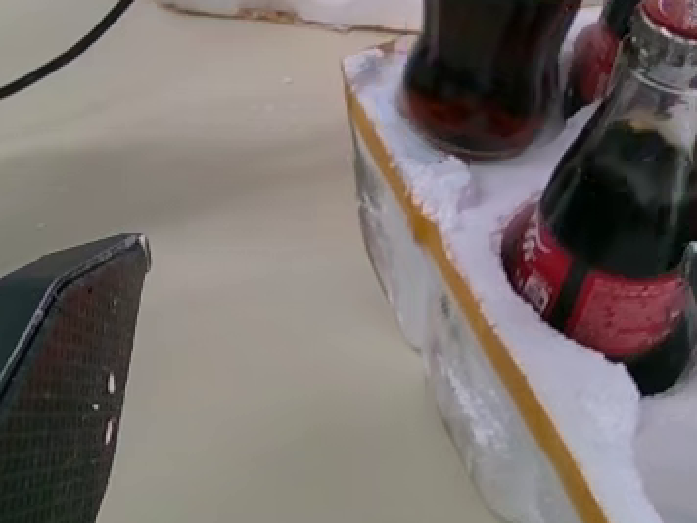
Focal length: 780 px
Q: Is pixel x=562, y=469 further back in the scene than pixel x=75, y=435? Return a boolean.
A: True
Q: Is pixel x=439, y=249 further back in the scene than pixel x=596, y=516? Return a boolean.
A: True
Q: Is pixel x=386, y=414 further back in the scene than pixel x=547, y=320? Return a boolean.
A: True
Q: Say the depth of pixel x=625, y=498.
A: About 19.1 cm
